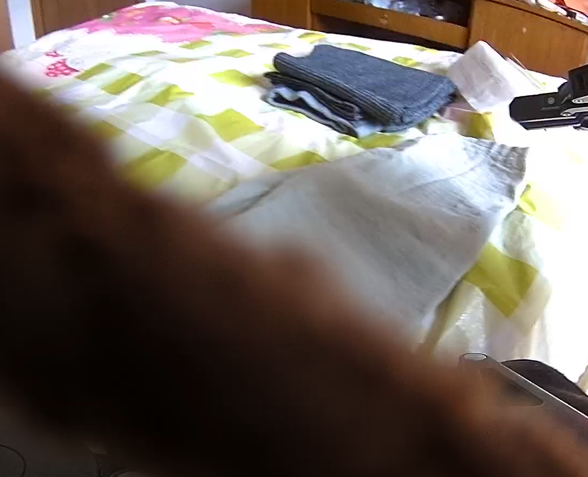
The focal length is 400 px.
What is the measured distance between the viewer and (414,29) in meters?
1.142

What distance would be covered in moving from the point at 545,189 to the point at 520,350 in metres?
0.190

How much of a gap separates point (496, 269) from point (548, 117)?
0.382 ft

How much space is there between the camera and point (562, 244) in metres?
0.285

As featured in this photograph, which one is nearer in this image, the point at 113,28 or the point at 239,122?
the point at 239,122

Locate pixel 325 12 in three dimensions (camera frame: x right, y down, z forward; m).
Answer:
(0.134, -0.848, 1.352)

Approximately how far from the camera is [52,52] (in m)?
0.698

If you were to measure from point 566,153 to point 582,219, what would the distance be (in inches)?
6.44

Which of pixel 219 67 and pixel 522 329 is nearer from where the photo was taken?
pixel 522 329

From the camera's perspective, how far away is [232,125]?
40.6cm

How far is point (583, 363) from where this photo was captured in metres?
0.254

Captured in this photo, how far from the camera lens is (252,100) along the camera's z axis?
47.5 centimetres

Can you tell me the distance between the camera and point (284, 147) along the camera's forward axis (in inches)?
15.29

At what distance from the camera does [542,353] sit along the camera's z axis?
0.790ft

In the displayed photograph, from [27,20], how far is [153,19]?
77.20 inches

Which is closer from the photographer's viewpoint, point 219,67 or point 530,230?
point 530,230

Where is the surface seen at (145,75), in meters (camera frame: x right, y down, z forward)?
(-0.211, -0.237, 0.525)

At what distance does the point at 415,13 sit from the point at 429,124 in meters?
0.954

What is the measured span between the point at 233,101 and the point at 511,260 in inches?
13.79

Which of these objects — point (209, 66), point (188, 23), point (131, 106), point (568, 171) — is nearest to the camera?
point (568, 171)

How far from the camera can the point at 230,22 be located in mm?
924

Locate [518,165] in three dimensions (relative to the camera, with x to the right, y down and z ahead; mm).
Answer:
(222, -70, 351)

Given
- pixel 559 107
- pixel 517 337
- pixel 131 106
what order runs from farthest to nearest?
pixel 131 106 → pixel 517 337 → pixel 559 107
